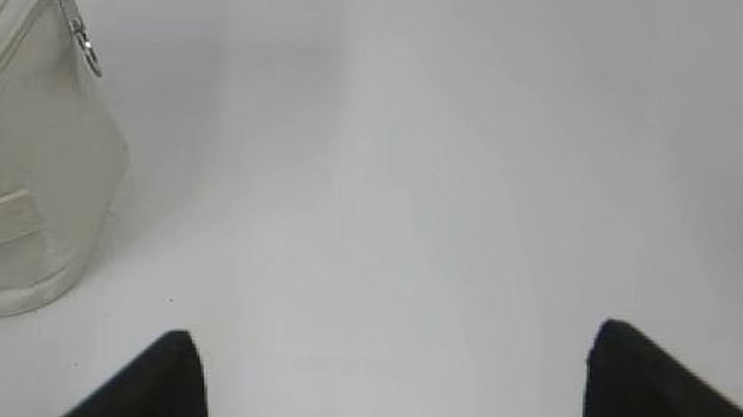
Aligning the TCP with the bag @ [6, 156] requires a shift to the left.
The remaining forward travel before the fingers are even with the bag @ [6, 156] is seven inches.
